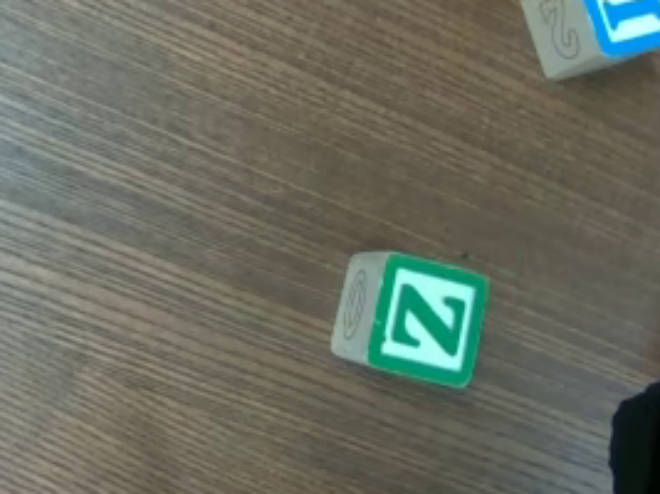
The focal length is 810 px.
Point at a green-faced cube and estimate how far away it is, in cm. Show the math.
Position in the image: (409, 322)
Endpoints: (343, 299), (477, 333)
Apparent span = √((477 − 343)² + (333 − 299)²) = 138 px
Real span ≈ 3.8 cm
Depth = focal length × real span / apparent span = 810 × 3.8 / 138 = 22.3 cm
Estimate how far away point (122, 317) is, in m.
0.226
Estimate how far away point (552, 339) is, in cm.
24.9
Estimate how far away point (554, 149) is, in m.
0.261
